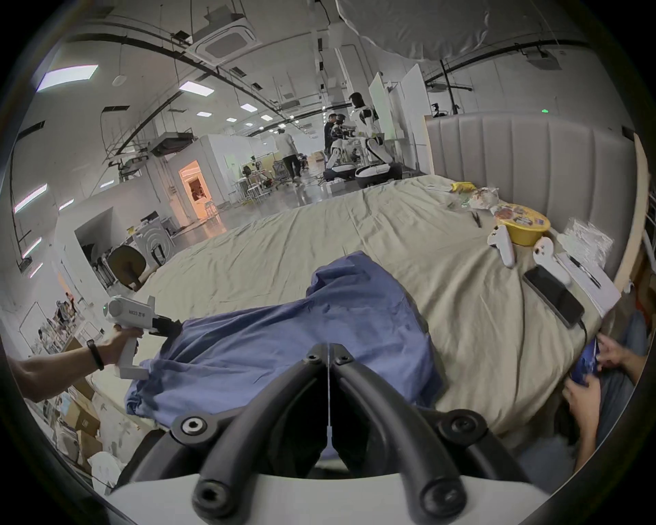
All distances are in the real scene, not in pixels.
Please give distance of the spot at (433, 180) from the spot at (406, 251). About 71.2 centimetres.
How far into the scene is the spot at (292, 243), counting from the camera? About 68.5 centimetres.
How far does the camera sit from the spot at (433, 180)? About 90.2 centimetres.
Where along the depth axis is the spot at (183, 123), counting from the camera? About 479.1 centimetres.
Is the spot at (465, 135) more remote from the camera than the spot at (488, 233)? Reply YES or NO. YES.
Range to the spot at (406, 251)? About 46.5 centimetres.
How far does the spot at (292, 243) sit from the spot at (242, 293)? About 26.6 centimetres.
